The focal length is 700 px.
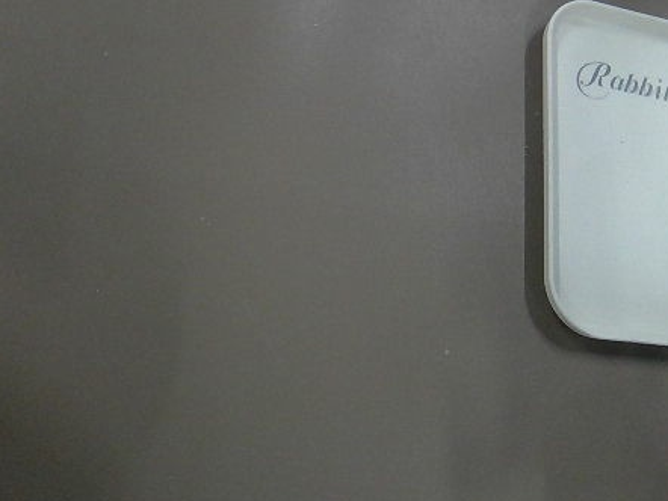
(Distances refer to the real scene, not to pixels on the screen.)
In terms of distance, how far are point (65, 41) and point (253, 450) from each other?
0.233 meters

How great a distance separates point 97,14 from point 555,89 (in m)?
0.277

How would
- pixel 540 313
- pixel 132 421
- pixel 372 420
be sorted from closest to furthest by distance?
pixel 132 421
pixel 372 420
pixel 540 313

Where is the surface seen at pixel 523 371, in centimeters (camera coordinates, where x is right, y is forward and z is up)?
(10.8, 40.3, -6.9)

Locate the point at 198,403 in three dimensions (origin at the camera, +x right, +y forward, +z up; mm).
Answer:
(-67, 348, -76)

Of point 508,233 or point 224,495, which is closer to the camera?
point 224,495

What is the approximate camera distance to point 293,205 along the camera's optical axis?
383 millimetres

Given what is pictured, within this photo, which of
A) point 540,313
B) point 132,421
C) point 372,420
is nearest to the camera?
point 132,421

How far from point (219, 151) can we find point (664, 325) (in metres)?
0.289

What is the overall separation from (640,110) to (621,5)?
77 mm

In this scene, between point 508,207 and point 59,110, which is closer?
point 59,110

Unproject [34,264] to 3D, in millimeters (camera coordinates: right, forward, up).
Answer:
(-145, 339, -7)

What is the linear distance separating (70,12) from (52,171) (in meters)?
0.088

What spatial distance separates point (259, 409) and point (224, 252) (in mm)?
83

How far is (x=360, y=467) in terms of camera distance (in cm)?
36.5

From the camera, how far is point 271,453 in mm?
353

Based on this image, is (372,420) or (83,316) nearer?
(83,316)

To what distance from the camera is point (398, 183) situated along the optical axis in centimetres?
40.4

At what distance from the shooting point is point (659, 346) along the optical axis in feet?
1.420

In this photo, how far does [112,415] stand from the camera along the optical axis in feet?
1.101

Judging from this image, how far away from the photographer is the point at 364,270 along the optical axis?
1.271 ft

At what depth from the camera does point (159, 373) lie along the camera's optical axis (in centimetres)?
34.6

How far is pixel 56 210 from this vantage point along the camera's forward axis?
347mm
